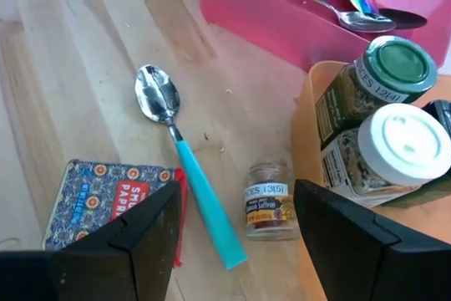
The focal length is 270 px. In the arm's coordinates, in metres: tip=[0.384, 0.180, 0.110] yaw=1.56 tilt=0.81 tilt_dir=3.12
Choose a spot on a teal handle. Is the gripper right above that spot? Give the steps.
Teal handle: pixel (225, 242)
Where the gripper would land: (233, 237)
Gap right in the image: about -0.006 m
Gap up in the image: about -0.003 m
Image right, in the arm's axes = (cos(yaw), sin(yaw)) = (cos(1.56), sin(1.56)) = (0.011, 1.000)
Image up, in the arm's axes = (-sin(yaw), cos(yaw)) = (-1.000, 0.011)
Move = gap right * image right + gap up * image up = -0.006 * (0.011, 1.000) + (-0.003) * (-1.000, 0.011) = (0.003, -0.006) m
Target = tip + move = (0.384, 0.180) + (0.003, -0.006) = (0.387, 0.174) m
Distance to move = sqrt(0.003^2 + (-0.006)^2) = 0.007 m
Lined up (within 0.02 m)? 0.007 < 0.02, so yes
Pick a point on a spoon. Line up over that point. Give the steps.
Spoon: pixel (157, 95)
Where the gripper would land: (233, 237)
Gap right in the image: about -0.068 m
Gap up in the image: about 0.124 m
Image right, in the arm's axes = (cos(yaw), sin(yaw)) = (cos(1.56), sin(1.56)) = (0.011, 1.000)
Image up, in the arm's axes = (-sin(yaw), cos(yaw)) = (-1.000, 0.011)
Move = gap right * image right + gap up * image up = -0.068 * (0.011, 1.000) + 0.124 * (-1.000, 0.011) = (-0.125, -0.067) m
Target = tip + move = (0.384, 0.180) + (-0.125, -0.067) = (0.259, 0.113) m
Distance to move = sqrt((-0.125)^2 + (-0.067)^2) = 0.142 m
Lined up before the move (within 0.02 m)? 0.142 >= 0.02, so no
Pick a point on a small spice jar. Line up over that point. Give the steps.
Small spice jar: pixel (271, 213)
Where the gripper would land: (233, 237)
Gap right in the image: about 0.025 m
Gap up in the image: about 0.013 m
Image right, in the arm's axes = (cos(yaw), sin(yaw)) = (cos(1.56), sin(1.56)) = (0.011, 1.000)
Image up, in the arm's axes = (-sin(yaw), cos(yaw)) = (-1.000, 0.011)
Move = gap right * image right + gap up * image up = 0.025 * (0.011, 1.000) + 0.013 * (-1.000, 0.011) = (-0.013, 0.025) m
Target = tip + move = (0.384, 0.180) + (-0.013, 0.025) = (0.371, 0.205) m
Distance to move = sqrt((-0.013)^2 + 0.025^2) = 0.028 m
Lined up before the move (within 0.02 m)? 0.028 >= 0.02, so no
